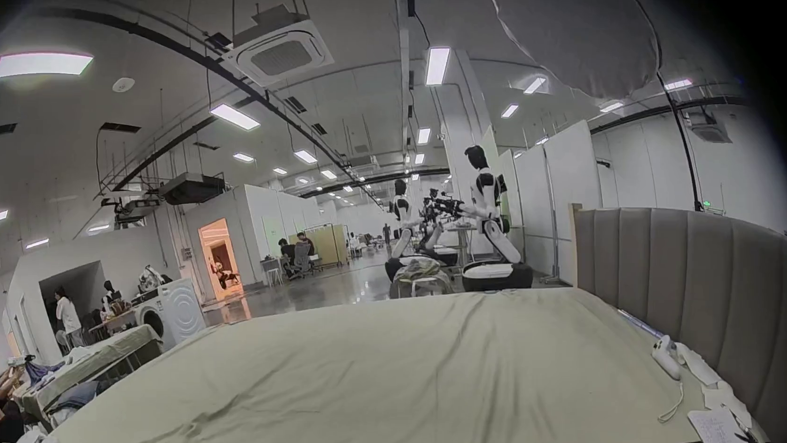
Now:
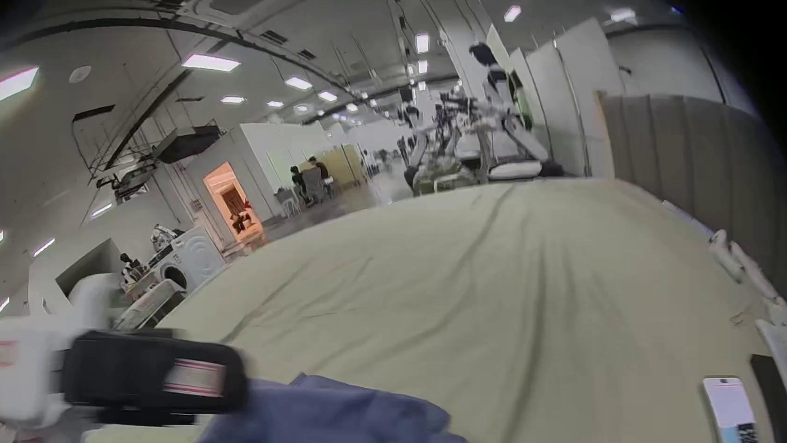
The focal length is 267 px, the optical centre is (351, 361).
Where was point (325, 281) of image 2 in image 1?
[312, 378]
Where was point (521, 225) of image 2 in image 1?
[483, 344]
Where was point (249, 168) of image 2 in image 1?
[243, 229]
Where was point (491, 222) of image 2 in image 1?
[458, 339]
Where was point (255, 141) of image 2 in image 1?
[253, 204]
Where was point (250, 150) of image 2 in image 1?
[248, 211]
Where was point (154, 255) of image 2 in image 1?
[139, 295]
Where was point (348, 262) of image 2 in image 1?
[333, 362]
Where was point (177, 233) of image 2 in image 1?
[165, 279]
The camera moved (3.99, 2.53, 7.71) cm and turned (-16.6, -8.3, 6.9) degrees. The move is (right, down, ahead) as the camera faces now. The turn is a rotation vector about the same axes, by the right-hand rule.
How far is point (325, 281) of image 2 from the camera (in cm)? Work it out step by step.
Match in image 1: (312, 378)
Lens distortion: small
Without the rotation = (312, 378) rotated by (16.6, 8.3, -6.9) degrees = (348, 302)
Parallax in x = 348 - 325 = 23 px
Pixels from centre = 348 - 351 = -3 px
Depth = (focal length · move right - pixels from centre · move ahead) / parallax = (267 · 3.99 - (-3) · 7.71) / 23 = (1065.33 - (-23.13)) / 23 = 1088.46 / 23 = 47.3 cm
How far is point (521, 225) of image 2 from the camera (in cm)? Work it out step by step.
Match in image 1: (483, 344)
Lens distortion: too large to triangulate
Estimated depth ≈ 37.8 cm
